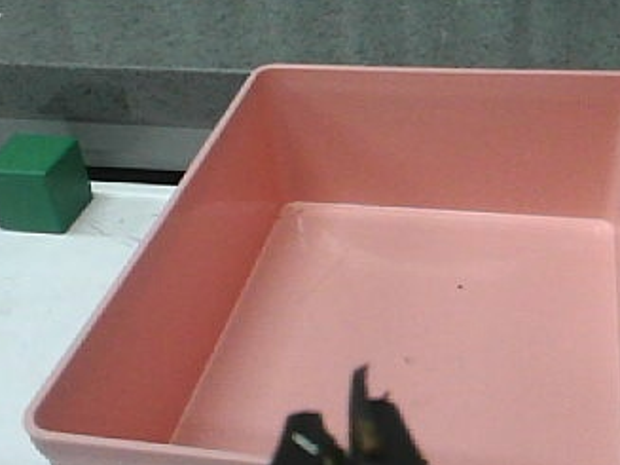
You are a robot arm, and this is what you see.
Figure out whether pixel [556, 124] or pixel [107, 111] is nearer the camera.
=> Pixel [556, 124] is closer.
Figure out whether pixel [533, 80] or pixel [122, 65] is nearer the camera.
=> Pixel [533, 80] is closer.
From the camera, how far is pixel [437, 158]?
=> I'd say 59.2 cm.
